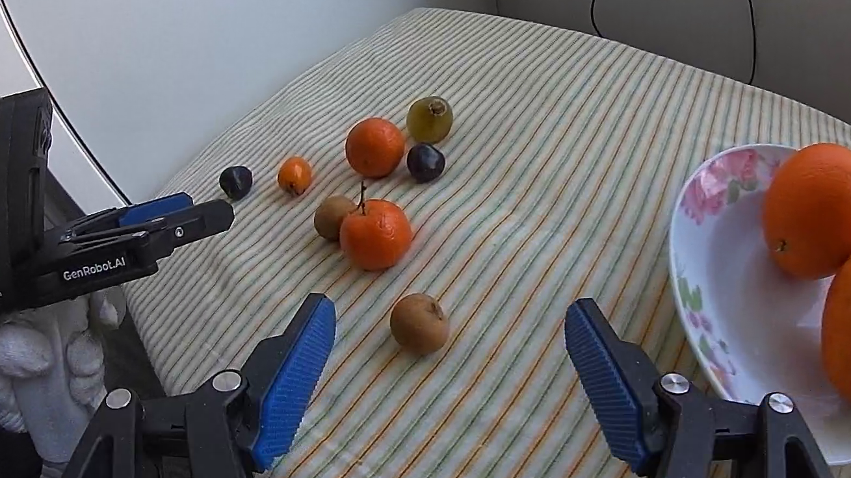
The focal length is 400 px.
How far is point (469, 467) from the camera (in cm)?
13.3
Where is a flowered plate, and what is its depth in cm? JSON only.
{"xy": [691, 243], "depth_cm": 15.5}
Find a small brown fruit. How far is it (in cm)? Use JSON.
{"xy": [420, 324], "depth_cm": 16.2}
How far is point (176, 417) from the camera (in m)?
0.060
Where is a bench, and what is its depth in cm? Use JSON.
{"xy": [573, 113], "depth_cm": 27.2}
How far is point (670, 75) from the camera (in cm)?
28.7
